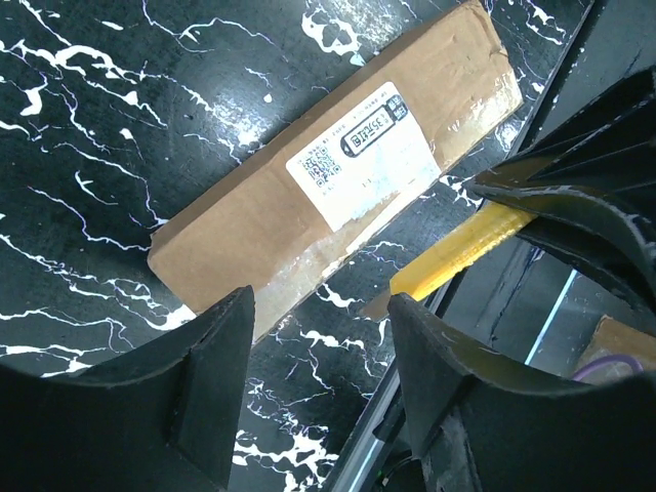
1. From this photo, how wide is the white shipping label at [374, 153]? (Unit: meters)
0.050
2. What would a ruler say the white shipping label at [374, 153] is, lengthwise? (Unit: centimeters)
7.5
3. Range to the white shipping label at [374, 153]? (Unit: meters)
0.219
